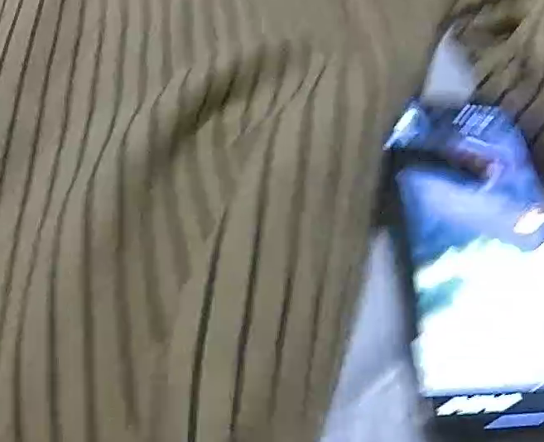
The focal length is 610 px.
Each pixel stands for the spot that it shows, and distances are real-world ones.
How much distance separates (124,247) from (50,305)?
0.113 feet

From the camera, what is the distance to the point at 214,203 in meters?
0.237

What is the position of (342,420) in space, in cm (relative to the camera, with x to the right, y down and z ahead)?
(2.3, 6.3, 19.1)

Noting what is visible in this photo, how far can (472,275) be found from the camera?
21.7 centimetres

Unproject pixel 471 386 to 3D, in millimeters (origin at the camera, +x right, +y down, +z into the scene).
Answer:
(66, 51, 190)

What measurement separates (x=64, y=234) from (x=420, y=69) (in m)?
0.192

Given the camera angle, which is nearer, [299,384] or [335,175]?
[299,384]

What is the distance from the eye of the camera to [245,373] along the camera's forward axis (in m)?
0.187

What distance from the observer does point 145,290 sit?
21.1 cm

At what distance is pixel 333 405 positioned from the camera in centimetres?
19.4

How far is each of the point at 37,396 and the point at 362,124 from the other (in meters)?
0.168

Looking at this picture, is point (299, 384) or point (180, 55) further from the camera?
point (180, 55)

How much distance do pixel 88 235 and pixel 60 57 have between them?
11.5cm

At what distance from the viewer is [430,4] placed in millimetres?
351

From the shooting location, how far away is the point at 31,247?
0.213 m

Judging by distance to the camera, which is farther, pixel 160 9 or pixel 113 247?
pixel 160 9

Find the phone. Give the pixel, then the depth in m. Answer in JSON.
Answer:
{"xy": [490, 272], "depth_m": 0.219}

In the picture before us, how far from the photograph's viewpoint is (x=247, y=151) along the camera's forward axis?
25.3 cm
